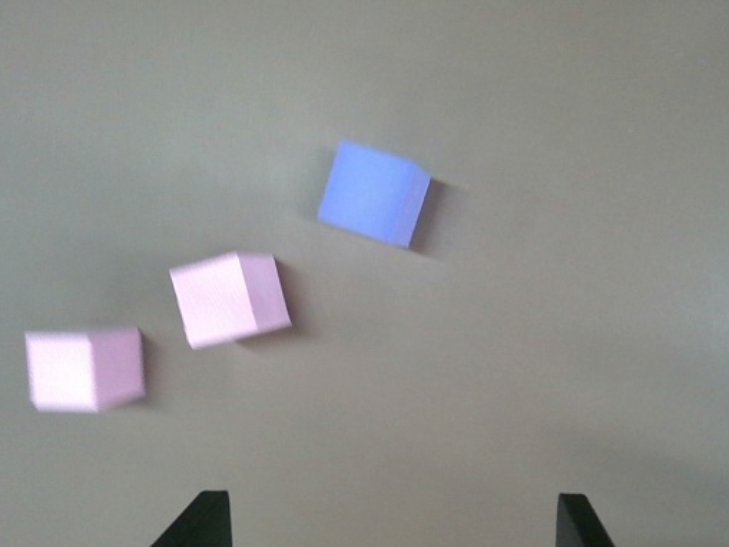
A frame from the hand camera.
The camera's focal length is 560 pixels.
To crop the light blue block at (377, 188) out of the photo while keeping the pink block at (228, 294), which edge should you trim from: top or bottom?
top
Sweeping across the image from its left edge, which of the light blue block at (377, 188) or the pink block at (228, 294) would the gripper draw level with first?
the pink block
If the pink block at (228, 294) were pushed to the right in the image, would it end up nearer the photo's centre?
yes
